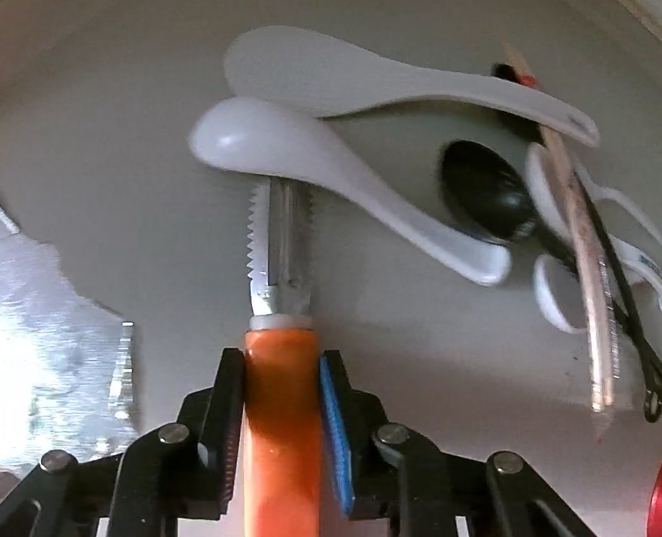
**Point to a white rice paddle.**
column 379, row 81

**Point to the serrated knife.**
column 282, row 435

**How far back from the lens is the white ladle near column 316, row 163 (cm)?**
13.5

